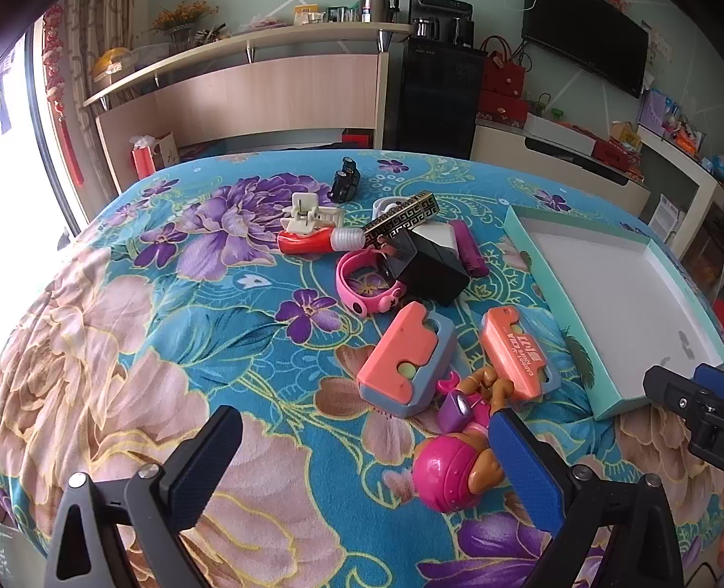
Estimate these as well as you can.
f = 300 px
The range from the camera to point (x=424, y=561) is 96 mm.
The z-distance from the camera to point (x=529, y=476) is 66 mm.
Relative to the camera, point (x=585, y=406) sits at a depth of 154 mm.
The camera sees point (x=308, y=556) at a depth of 98 mm.
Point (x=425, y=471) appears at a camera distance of 110 mm.
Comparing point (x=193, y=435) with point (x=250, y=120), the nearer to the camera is point (x=193, y=435).
